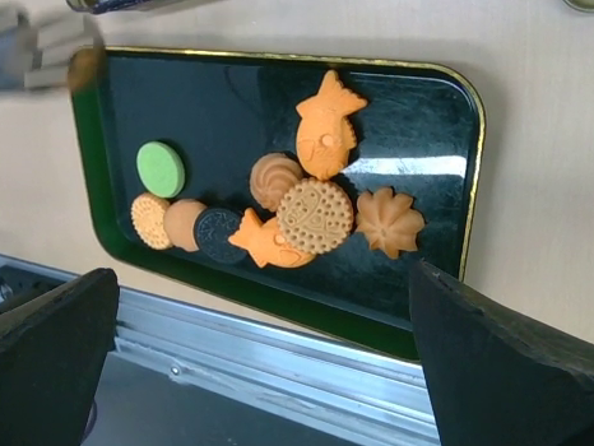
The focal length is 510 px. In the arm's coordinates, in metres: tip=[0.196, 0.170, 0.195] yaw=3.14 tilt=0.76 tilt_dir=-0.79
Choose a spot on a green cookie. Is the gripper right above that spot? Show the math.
Green cookie: pixel (162, 171)
Spot straight below the gripper: (440, 156)
Gap right in the image ≈ -0.207 m
Gap up in the image ≈ -0.035 m
Image right, in the arm's axes = (cos(yaw), sin(yaw)) = (cos(3.14), sin(3.14)) = (-1.000, 0.002)
Image up, in the arm's axes = (-sin(yaw), cos(yaw)) = (-0.002, -1.000)
Move = gap right * image right + gap up * image up = -0.207 * (-1.000, 0.002) + (-0.035) * (-0.002, -1.000) = (0.207, 0.035) m
New position = tip + move = (0.196, 0.170) + (0.207, 0.035) = (0.403, 0.205) m
Distance to move = sqrt(0.207^2 + 0.035^2) = 0.210 m
Lined up (within 0.02 m)? 0.210 >= 0.02, so no
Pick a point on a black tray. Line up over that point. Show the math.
Black tray: pixel (221, 107)
Spot straight below the gripper: (440, 156)
Gap right in the image ≈ -0.152 m
Gap up in the image ≈ 0.016 m
Image right, in the arm's axes = (cos(yaw), sin(yaw)) = (cos(3.14), sin(3.14)) = (-1.000, 0.002)
Image up, in the arm's axes = (-sin(yaw), cos(yaw)) = (-0.002, -1.000)
Move = gap right * image right + gap up * image up = -0.152 * (-1.000, 0.002) + 0.016 * (-0.002, -1.000) = (0.152, -0.016) m
New position = tip + move = (0.196, 0.170) + (0.152, -0.016) = (0.348, 0.154) m
Distance to move = sqrt(0.152^2 + (-0.016)^2) = 0.153 m
Lined up to begin with (within 0.02 m)? 0.153 >= 0.02, so no
